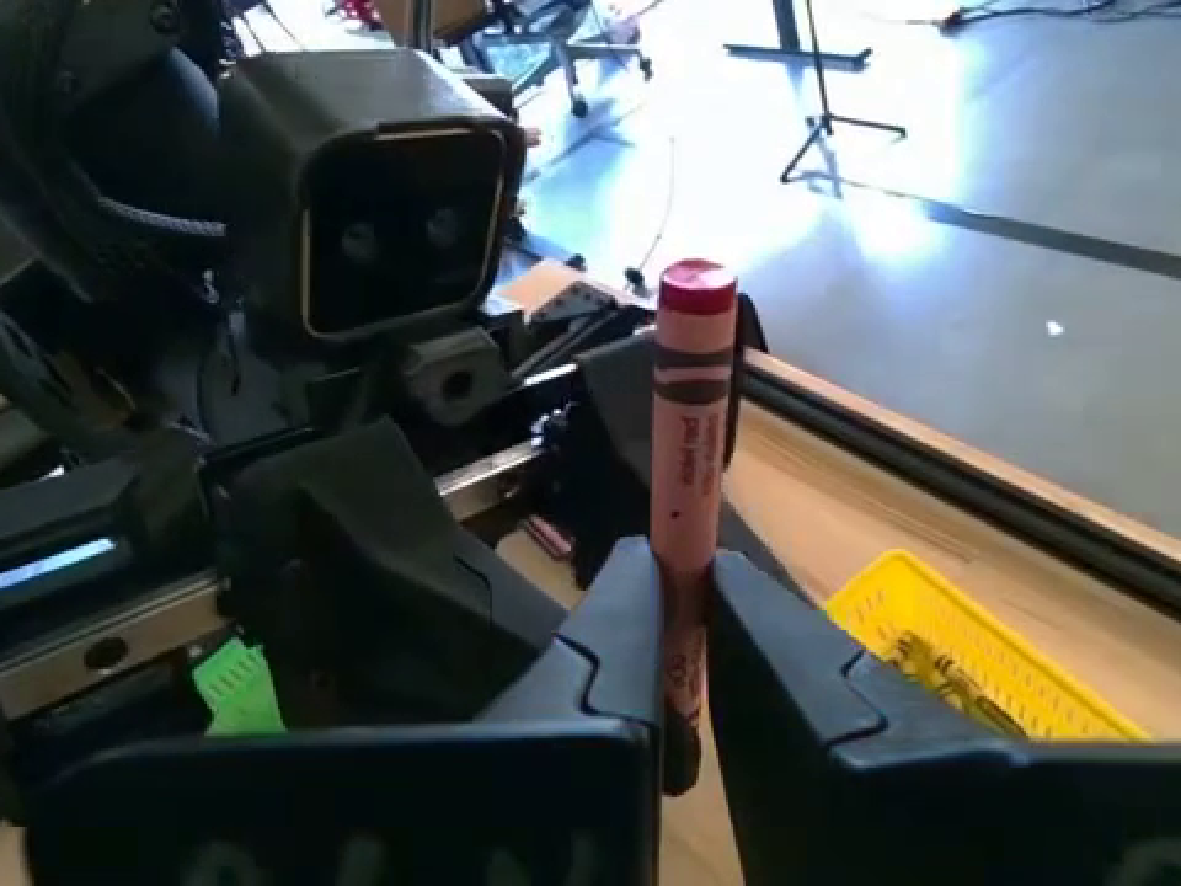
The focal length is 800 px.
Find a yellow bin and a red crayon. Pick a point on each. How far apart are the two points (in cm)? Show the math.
Yellow bin: pixel (901, 611), depth ~ 41.3 cm
Red crayon: pixel (695, 328), depth ~ 8.6 cm
Gap across the image ~ 16.8 cm
Depth gap = 41.3 - 8.6 = 32.7 cm
Total distance = sqrt(gap across the image**2 + depth gap**2) = sqrt(16.8**2 + 32.7**2) = 36.8 cm
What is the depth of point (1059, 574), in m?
0.427
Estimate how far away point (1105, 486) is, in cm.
143.5
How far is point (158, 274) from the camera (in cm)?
18.7
